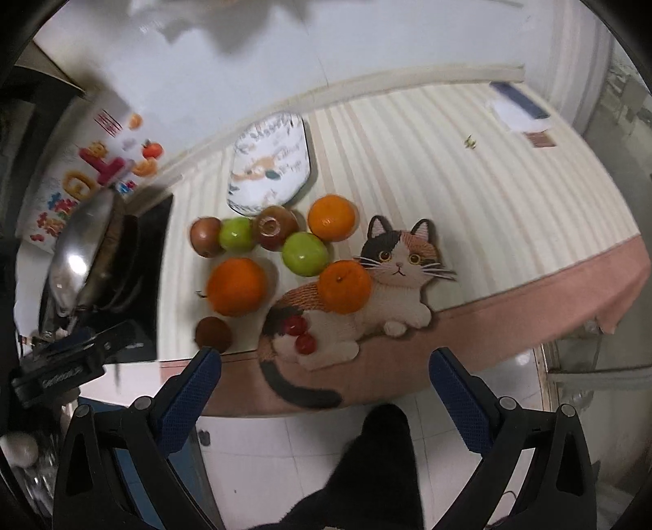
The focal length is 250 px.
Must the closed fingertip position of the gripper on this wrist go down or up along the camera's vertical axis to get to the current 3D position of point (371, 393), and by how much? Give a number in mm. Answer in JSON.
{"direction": "down", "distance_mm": 94}

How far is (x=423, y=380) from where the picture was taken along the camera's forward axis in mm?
247

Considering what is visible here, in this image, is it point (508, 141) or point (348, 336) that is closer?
point (348, 336)

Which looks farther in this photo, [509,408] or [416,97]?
[416,97]

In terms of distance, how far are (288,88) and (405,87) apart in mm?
253

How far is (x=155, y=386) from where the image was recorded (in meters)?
0.340

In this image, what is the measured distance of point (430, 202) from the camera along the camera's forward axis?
0.324 meters

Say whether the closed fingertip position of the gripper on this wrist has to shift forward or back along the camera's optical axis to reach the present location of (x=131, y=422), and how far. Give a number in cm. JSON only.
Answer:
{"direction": "back", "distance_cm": 7.5}

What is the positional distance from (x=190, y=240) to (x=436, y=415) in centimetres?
103.9

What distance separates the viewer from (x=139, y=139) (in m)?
0.407

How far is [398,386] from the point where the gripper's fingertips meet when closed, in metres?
0.170

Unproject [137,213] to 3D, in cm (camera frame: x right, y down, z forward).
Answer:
(-55.5, -18.8, 57.8)

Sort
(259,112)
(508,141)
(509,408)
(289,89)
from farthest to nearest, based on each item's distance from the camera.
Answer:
1. (259,112)
2. (289,89)
3. (508,141)
4. (509,408)

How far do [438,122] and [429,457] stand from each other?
45.11 inches

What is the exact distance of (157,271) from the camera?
432mm

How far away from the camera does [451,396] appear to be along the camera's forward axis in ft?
0.287

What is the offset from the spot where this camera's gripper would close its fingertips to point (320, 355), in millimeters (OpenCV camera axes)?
(-6, 57, 161)

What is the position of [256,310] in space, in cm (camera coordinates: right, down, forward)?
(-9.3, 4.6, 33.7)

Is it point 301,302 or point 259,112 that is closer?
point 301,302

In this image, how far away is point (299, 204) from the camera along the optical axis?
386 millimetres

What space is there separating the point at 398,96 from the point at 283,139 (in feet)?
0.908

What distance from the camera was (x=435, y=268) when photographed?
0.951 ft

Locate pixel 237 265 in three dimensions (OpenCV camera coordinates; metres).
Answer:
(-0.112, -0.015, 0.311)

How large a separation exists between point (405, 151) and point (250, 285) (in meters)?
0.327

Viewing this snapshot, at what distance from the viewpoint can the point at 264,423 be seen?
1.015 metres

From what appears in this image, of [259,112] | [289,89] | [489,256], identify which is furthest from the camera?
[259,112]

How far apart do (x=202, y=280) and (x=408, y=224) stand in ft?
1.095
